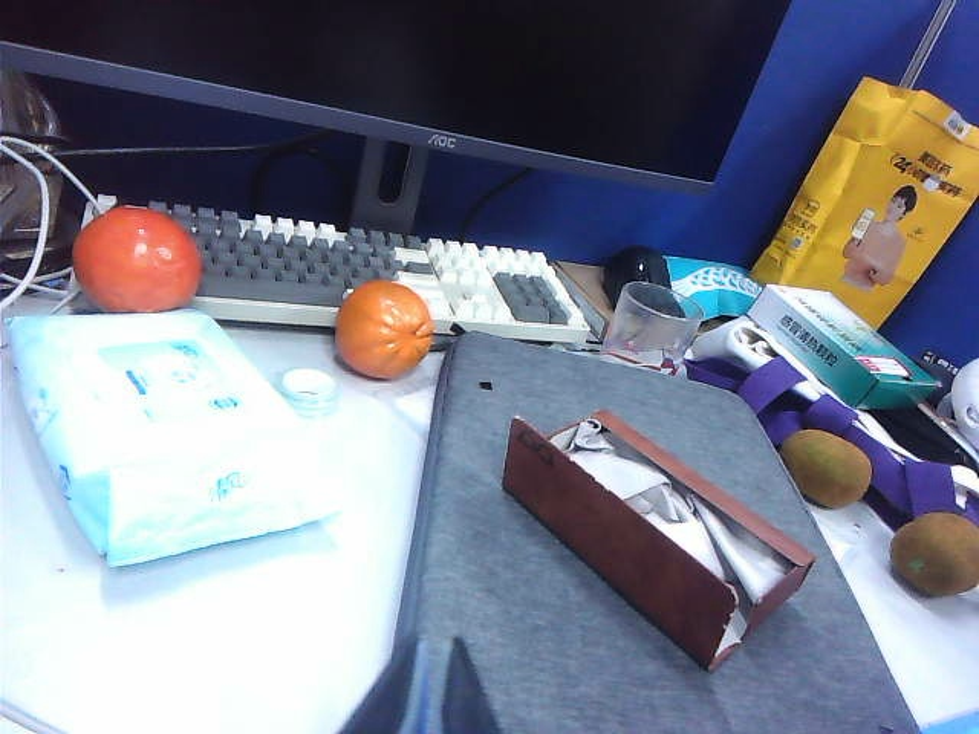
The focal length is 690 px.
Prompt: Advance the TCP 10 cm along its approach direction: would it remain short of the blue wipes pack at (x=169, y=439)?
Options: Yes | No
Response: Yes

Prompt: Sideways, where's the blue wipes pack at (x=169, y=439) compared to the fingertips?
Options: left by 16.8 cm | right by 16.8 cm
Response: left by 16.8 cm

